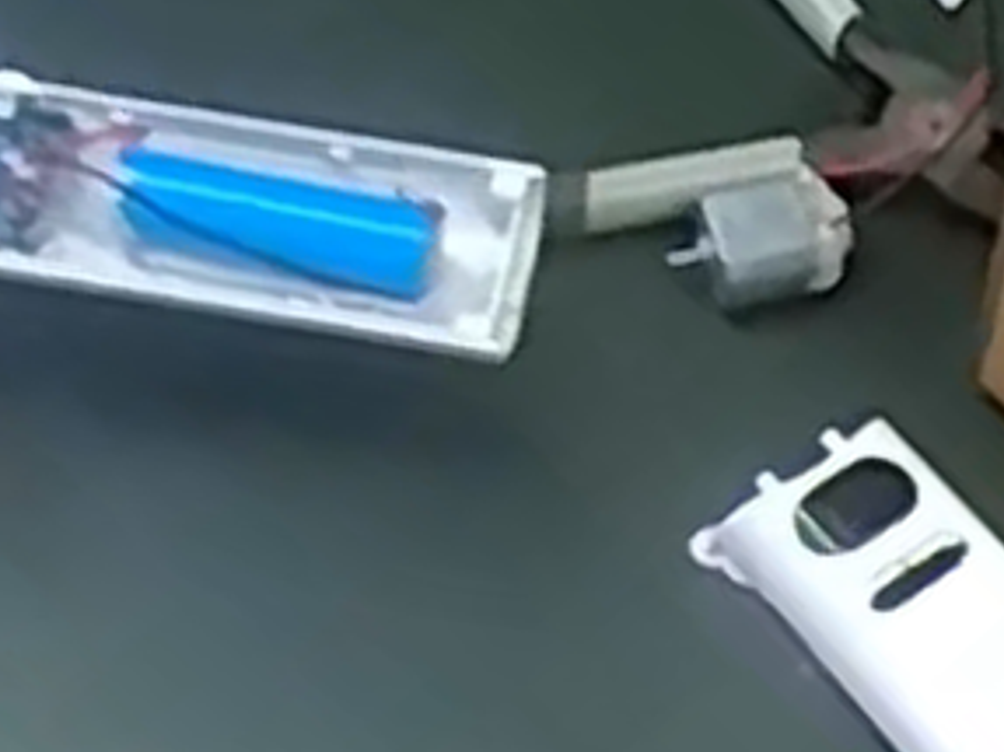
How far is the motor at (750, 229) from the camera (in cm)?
38.9
